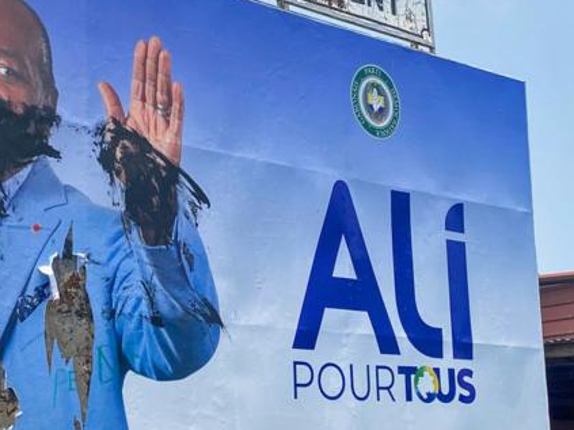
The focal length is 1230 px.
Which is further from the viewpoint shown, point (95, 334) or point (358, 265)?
point (358, 265)

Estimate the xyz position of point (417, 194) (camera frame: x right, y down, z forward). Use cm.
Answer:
(155, -25, 1513)

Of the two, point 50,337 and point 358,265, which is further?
point 358,265

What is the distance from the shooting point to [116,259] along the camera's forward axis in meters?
11.5

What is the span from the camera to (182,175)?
12238 millimetres

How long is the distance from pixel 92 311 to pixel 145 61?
260cm

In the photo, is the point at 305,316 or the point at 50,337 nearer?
the point at 50,337

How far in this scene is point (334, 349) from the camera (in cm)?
1364

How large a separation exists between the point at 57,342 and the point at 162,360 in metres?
1.27

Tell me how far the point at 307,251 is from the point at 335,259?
51cm

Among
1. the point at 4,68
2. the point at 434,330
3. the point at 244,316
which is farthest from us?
the point at 434,330

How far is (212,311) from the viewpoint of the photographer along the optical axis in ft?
40.4

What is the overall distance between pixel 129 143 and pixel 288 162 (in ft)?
7.48

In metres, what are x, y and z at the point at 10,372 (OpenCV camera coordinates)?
(-2.35, 1.34, 10.36)

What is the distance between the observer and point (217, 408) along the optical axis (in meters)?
12.2

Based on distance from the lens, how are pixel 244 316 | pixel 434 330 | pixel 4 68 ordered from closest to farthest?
pixel 4 68
pixel 244 316
pixel 434 330

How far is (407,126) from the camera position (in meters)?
15.2

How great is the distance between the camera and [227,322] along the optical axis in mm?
12466

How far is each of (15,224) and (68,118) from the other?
3.98 ft

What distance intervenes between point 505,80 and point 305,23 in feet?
12.6

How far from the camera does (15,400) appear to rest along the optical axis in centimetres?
1036

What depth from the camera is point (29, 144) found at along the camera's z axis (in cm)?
1081

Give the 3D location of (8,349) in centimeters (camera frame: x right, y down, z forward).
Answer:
(-237, 115, 1038)
